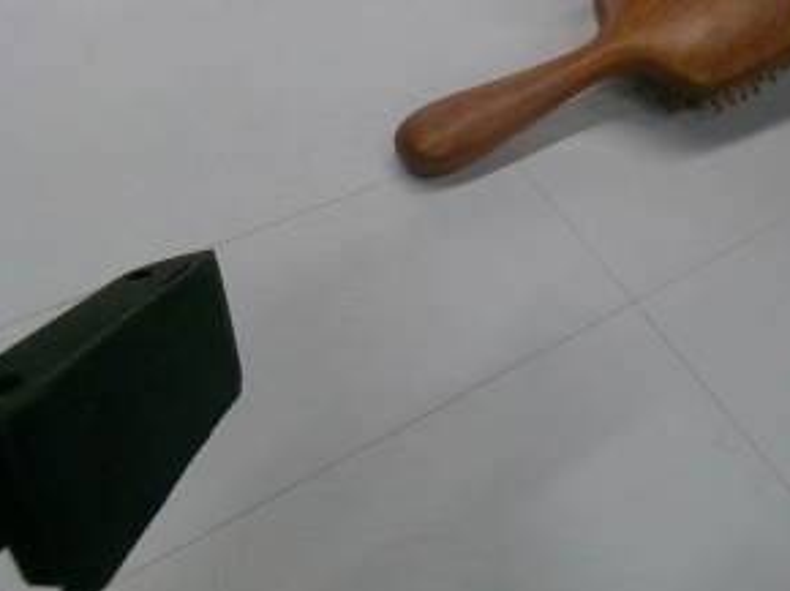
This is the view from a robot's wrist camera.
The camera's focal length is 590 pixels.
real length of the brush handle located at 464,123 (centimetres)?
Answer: 10.1 centimetres
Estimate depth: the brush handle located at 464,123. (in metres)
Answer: 0.231 metres
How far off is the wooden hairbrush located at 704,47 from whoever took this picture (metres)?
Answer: 0.243 metres
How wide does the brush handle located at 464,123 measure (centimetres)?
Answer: 2.3 centimetres
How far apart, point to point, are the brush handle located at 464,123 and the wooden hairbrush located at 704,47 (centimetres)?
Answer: 10.5 centimetres
